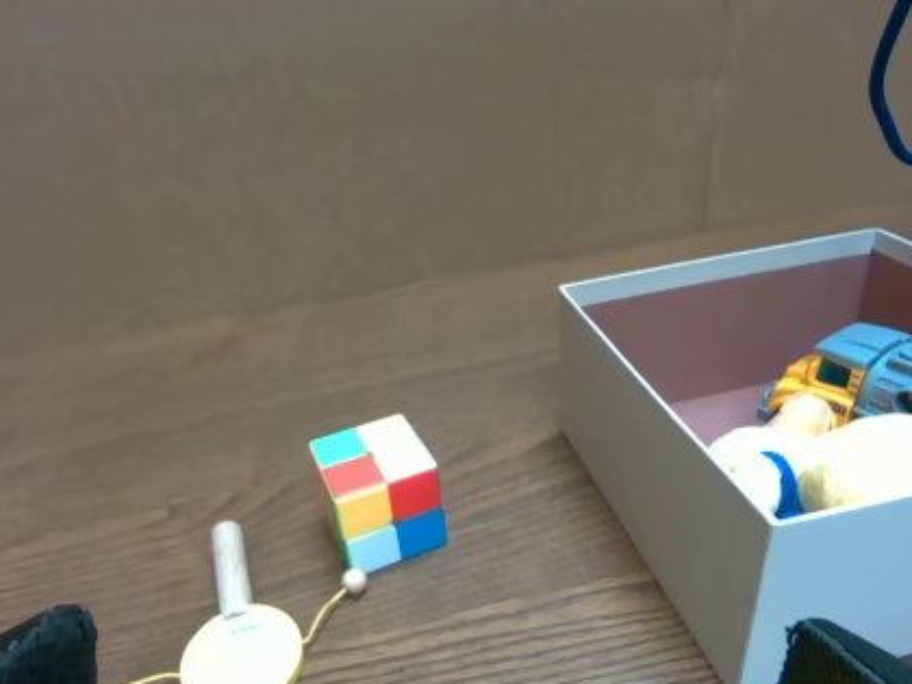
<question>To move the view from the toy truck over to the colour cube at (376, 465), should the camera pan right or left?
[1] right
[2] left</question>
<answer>[2] left</answer>
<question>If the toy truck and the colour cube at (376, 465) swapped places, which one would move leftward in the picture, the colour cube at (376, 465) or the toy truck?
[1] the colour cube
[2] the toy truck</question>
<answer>[2] the toy truck</answer>
